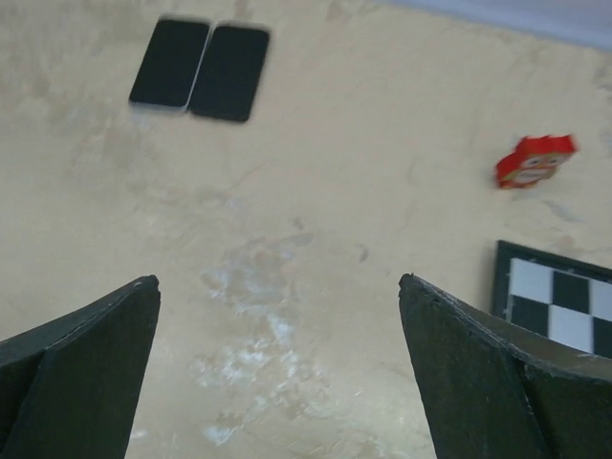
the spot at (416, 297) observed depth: 135 mm
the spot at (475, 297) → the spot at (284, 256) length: 185 mm
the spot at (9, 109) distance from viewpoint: 454 mm
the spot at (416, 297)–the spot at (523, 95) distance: 477 mm
